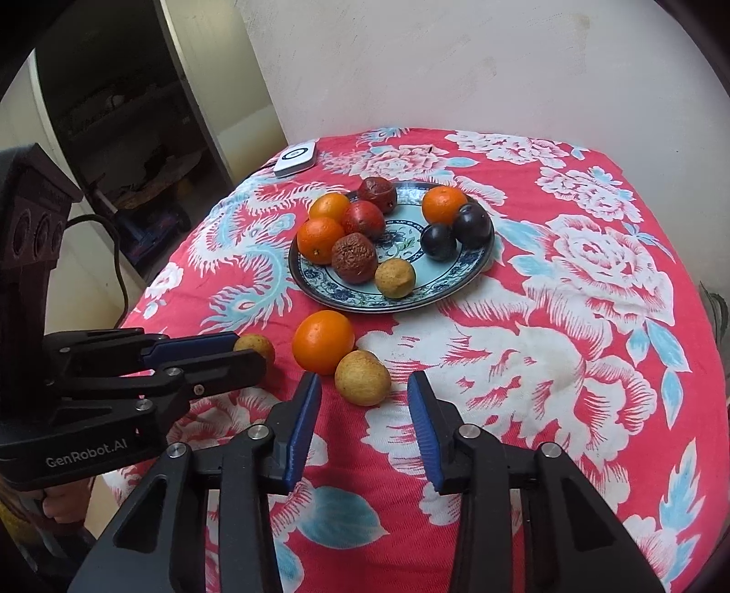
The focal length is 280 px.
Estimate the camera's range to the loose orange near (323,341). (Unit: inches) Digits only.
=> 5.3
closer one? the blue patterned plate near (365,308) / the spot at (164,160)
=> blue patterned plate near (365,308)
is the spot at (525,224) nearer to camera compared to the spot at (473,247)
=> no
